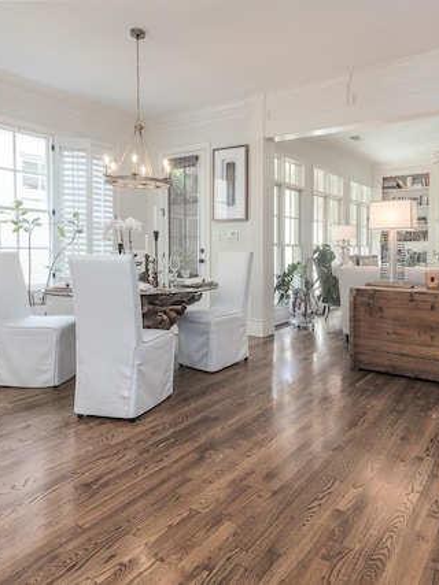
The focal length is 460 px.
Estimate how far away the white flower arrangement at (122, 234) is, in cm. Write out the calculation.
Endpoints: (103, 231), (141, 230)
True size ≈ 27.4 cm
Apparent size = √((141 − 103)² + (231 − 230)²) = 38 px
Distance = focal length × true size ÷ apparent size = 460 × 27.4 ÷ 38 = 331.7 cm
